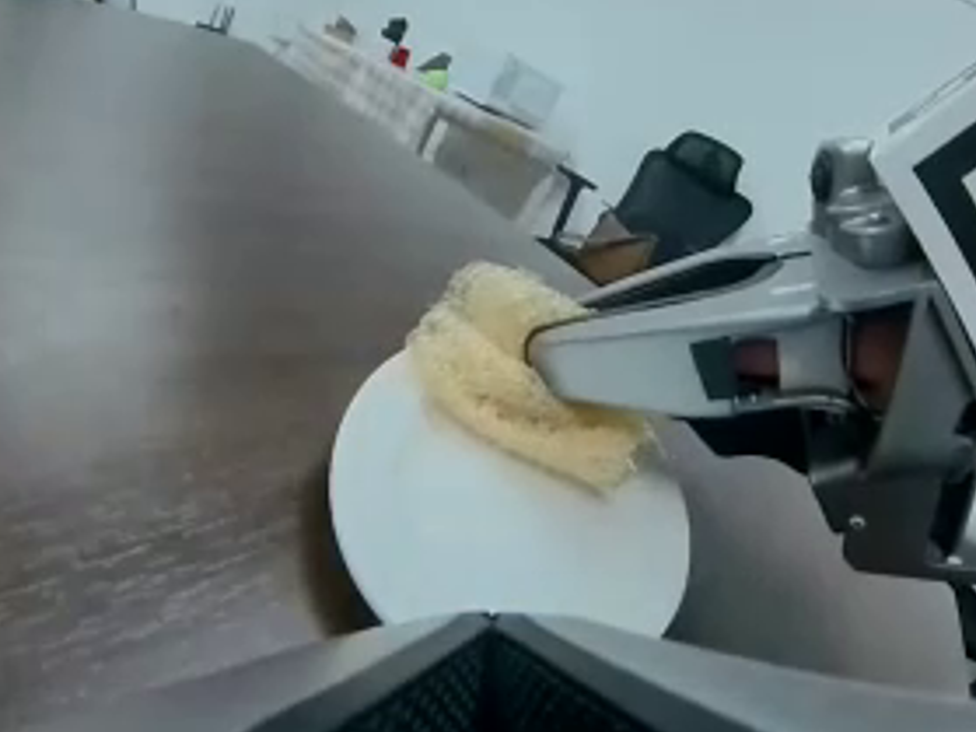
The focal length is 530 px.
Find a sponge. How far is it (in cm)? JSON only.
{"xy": [498, 369], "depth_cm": 18.6}
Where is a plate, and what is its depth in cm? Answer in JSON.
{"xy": [498, 541], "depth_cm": 15.5}
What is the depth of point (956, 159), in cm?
9.1
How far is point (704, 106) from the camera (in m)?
1.99
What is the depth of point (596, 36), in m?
2.26
